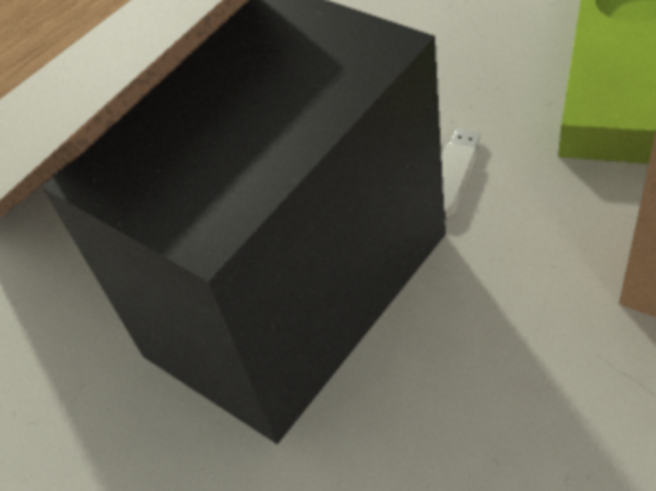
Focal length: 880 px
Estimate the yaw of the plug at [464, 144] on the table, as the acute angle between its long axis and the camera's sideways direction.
69°
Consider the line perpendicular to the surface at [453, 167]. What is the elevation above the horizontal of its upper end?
90°
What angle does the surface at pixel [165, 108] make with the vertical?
90°
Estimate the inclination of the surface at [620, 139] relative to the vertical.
0°
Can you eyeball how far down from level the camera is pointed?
51°
